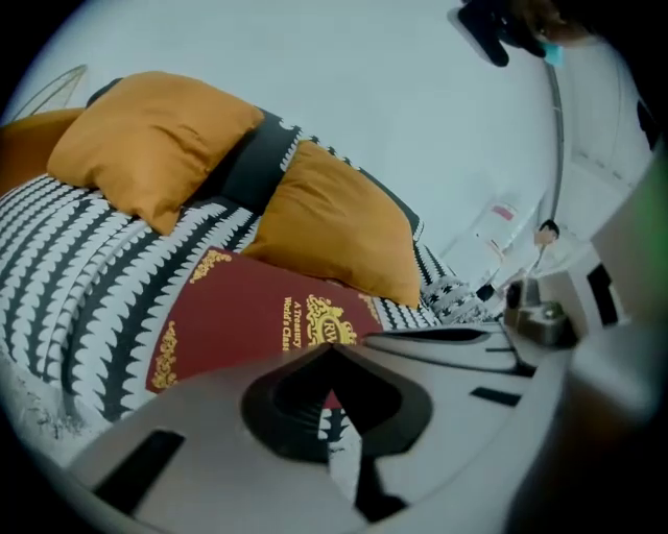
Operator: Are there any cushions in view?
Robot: Yes, there are cushions in view.
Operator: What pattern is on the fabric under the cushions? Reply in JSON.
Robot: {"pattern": "jagged black and white stripes"}
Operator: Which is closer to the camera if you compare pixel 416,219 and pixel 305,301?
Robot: Pixel 305,301.
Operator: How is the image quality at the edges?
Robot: The edges are dark and distorted, as with a fisheye lens.
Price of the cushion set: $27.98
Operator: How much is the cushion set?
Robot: $27.98
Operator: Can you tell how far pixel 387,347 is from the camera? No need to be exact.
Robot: 3 inches.
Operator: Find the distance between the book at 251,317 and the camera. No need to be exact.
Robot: 6 inches.
